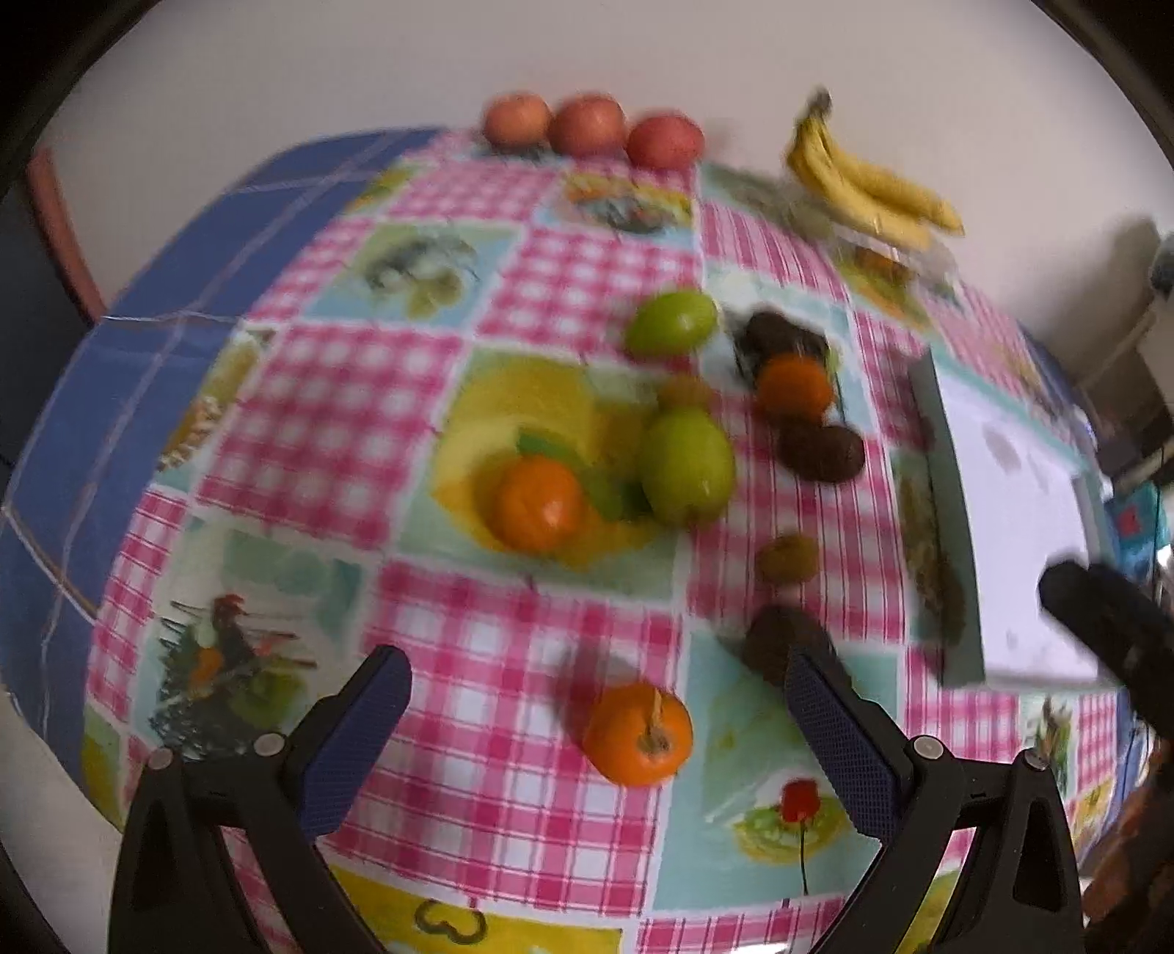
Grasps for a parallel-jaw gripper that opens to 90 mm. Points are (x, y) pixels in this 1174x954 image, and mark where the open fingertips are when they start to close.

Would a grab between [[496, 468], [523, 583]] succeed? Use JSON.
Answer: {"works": true}

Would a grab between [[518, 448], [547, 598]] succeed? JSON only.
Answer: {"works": true}

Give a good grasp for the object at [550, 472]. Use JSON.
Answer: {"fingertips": [[464, 515], [610, 519]]}

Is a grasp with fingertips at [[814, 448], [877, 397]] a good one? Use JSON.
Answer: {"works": false, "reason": "finger_hits_object"}

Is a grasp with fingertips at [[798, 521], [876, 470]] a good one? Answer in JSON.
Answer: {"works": false, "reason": "slips"}

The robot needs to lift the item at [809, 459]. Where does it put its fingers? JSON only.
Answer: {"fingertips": [[739, 443], [847, 418]]}

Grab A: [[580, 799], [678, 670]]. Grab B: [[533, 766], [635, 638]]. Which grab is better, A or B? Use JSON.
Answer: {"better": "A", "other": "slips"}

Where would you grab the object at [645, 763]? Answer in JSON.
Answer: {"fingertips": [[605, 809], [655, 660]]}

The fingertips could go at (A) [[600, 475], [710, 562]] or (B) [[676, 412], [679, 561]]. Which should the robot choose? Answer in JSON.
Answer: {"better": "B", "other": "slips"}

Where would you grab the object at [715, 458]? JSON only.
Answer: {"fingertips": [[608, 474], [740, 485]]}

